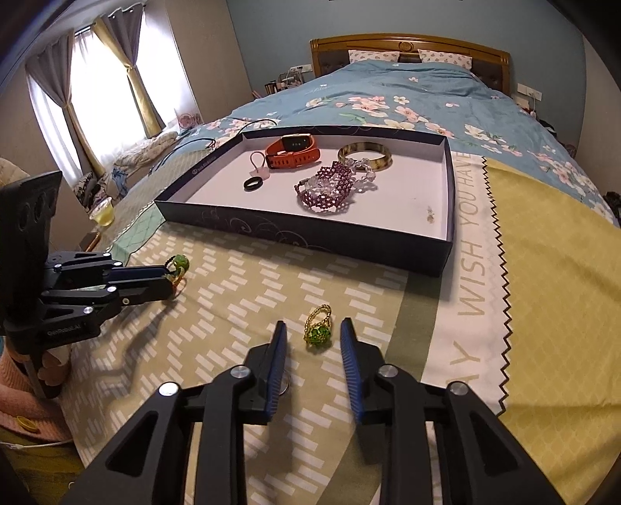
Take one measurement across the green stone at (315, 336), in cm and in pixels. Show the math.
Physical size ≈ 1.5 cm
Opposite edges: (306, 342), (330, 329)
Size in pixels = √((330 − 306)² + (342 − 329)²) = 27 px
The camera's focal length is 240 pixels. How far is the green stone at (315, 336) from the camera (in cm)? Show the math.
Depth = focal length × physical size ÷ size in pixels = 240 × 1.5 ÷ 27 = 13.3 cm
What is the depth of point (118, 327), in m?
0.159
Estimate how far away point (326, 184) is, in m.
0.207
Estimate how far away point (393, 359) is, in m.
0.114
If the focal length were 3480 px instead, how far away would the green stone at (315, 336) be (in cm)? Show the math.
Depth = focal length × physical size ÷ size in pixels = 3480 × 1.5 ÷ 27 = 193.3 cm
